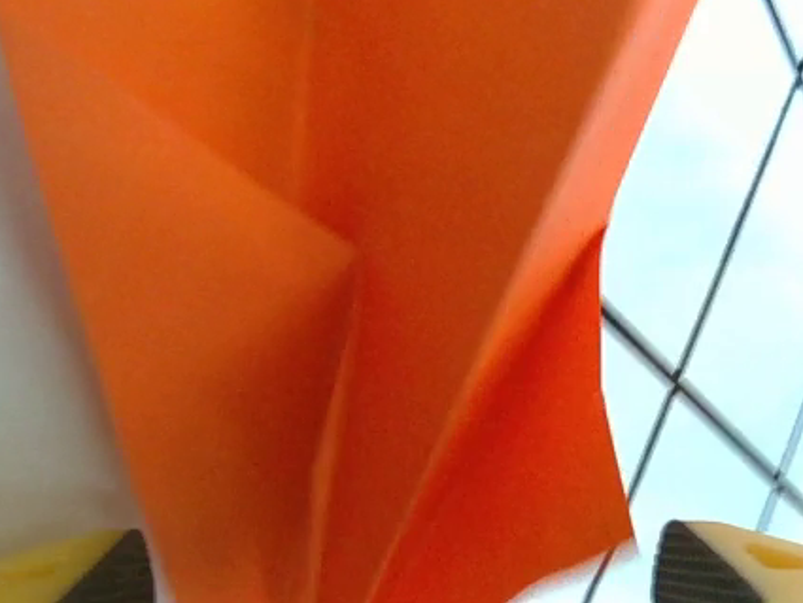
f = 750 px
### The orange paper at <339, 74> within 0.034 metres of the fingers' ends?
No.

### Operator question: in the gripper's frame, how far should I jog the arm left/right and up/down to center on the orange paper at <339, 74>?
0.009 metres to the left, then 0.053 metres up.

